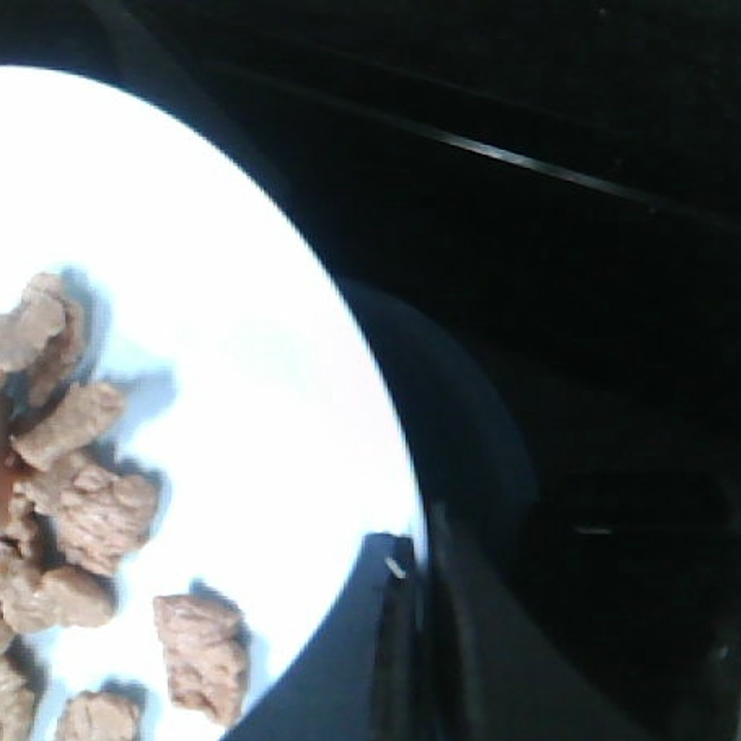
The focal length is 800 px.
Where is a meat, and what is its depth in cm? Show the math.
Location: (206, 658)
Endpoints: (195, 596), (211, 719)
Span in the image = sqrt((211 - 195)**2 + (719 - 596)**2) = 124 px
True span ~ 2.0 cm
Depth = focal length * true span / span in the image = 800 * 2.0 / 124 = 12.9 cm
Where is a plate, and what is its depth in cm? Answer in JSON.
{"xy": [28, 170], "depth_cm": 13.9}
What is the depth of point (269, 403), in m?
0.132
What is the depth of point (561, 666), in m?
0.078
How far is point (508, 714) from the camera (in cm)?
7.0
